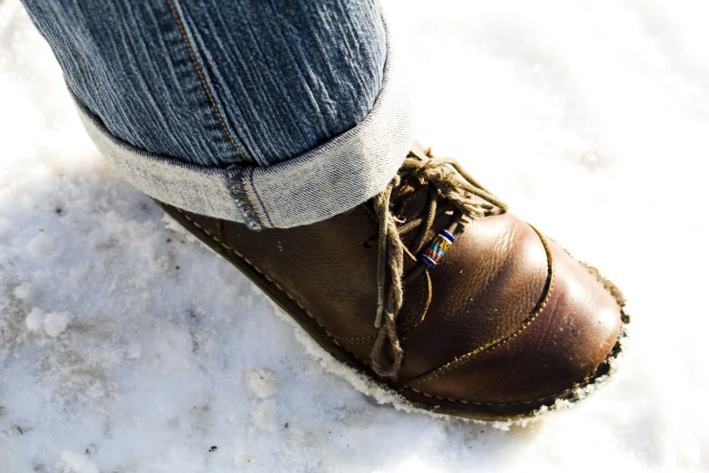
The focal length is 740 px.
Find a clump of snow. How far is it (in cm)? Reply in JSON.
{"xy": [47, 322], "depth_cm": 39.1}
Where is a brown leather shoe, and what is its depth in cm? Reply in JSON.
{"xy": [435, 293], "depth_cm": 35.6}
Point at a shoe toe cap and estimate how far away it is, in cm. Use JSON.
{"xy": [541, 346], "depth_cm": 36.3}
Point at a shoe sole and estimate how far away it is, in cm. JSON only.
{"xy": [388, 385], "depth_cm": 38.4}
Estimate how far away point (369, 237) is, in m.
0.349
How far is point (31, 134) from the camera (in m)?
0.424
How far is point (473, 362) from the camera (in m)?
0.362
